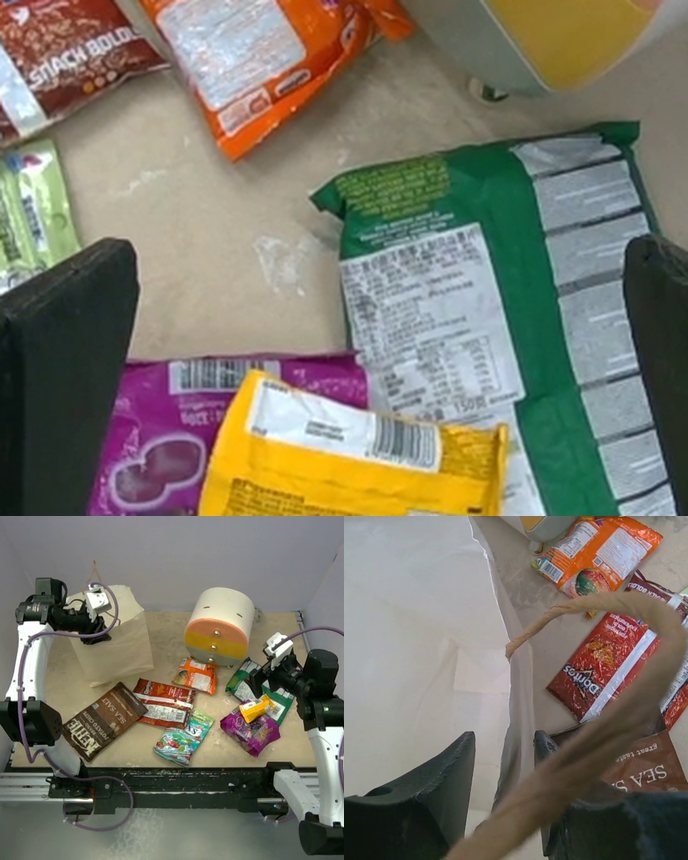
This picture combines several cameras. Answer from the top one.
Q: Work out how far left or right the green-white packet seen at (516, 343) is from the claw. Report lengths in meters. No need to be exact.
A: right 0.07 m
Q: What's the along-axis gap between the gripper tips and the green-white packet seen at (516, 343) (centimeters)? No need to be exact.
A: 11 cm
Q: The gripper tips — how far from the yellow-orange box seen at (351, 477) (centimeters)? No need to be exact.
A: 21 cm
